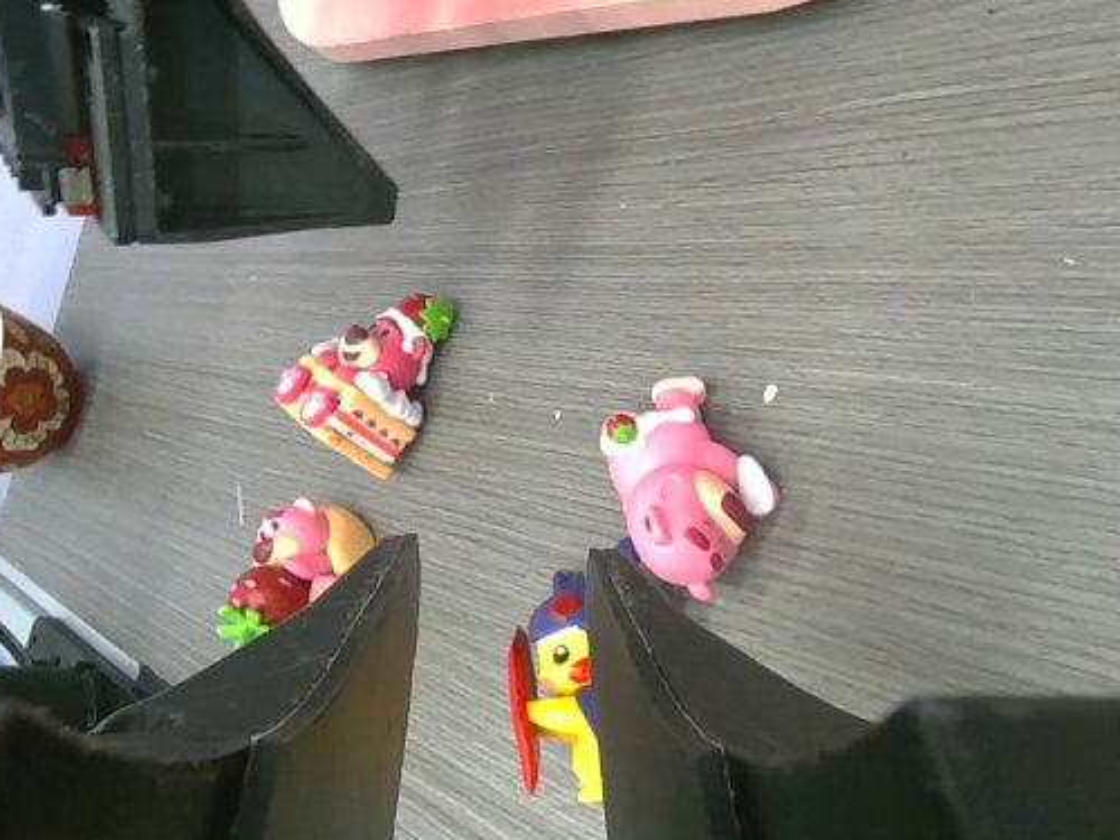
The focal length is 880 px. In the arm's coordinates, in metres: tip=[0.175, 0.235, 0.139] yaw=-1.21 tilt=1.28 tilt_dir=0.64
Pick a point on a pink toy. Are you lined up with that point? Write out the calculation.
Pink toy: pixel (693, 493)
Going straight down, the gripper lands at: (813, 634)
Error right in the image ≈ -0.016 m
Error up in the image ≈ 0.036 m
Image right, in the arm's axes = (cos(yaw), sin(yaw)) = (cos(-1.21), sin(-1.21)) = (0.353, -0.936)
Image up, in the arm's axes = (-sin(yaw), cos(yaw)) = (0.936, 0.353)
Move = error right × image right + error up × image up = -0.016 × (0.353, -0.936) + 0.036 × (0.936, 0.353) = (0.028, 0.028) m
New position = tip + move = (0.175, 0.235) + (0.028, 0.028) = (0.203, 0.263) m
Distance to move = √(0.028² + 0.028²) = 0.040 m
Lined up (within 0.02 m)? 0.040 ≥ 0.02, so no
